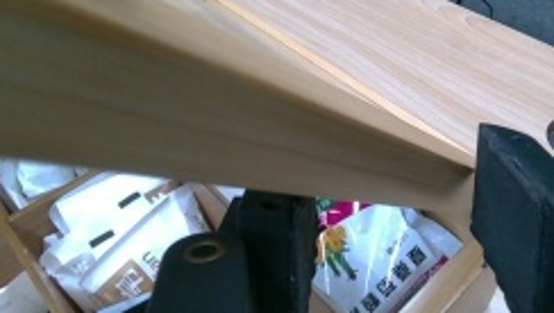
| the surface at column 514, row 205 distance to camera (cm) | 8 |
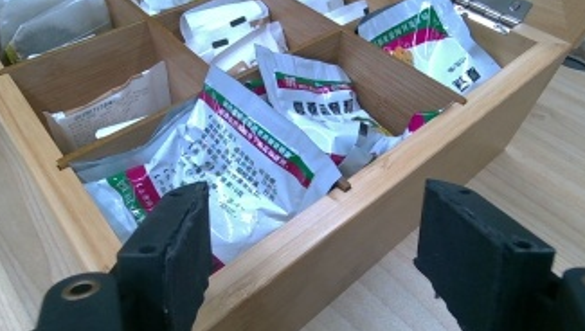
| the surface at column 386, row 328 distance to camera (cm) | 17 |
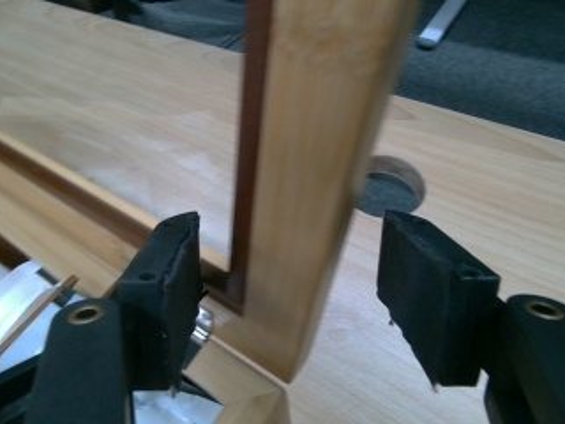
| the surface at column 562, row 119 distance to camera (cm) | 119 |
